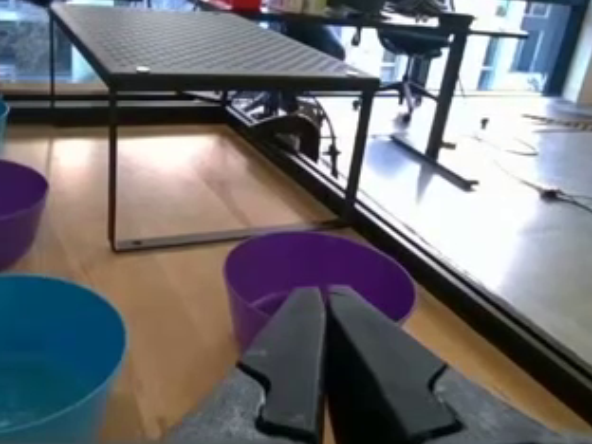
Would the point at (x=564, y=124) be more than 3 m from the camera in this shot?
Answer: yes
Between the point at (x=564, y=124) and the point at (x=0, y=266), what's the distance (meters)?
Answer: 4.57 m
What depth does the camera see the point at (x=568, y=109) at (meters)?
Answer: 4.76 m
Estimate how far the point at (x=509, y=145) lies from the point at (x=95, y=416) in the physical scene. Give it in meters.
Answer: 3.86 m
What's the straight distance from the point at (x=67, y=169) over to the point at (x=568, y=109) (meters)?
Answer: 4.83 m
What's the camera's distance to the point at (x=67, y=169) (meters)?
Answer: 0.58 m
Who's farther from the camera here, the point at (x=509, y=145) or the point at (x=0, y=266)?
Answer: the point at (x=509, y=145)
depth of the point at (x=562, y=116)
Give it in meters.
Answer: 4.59 m
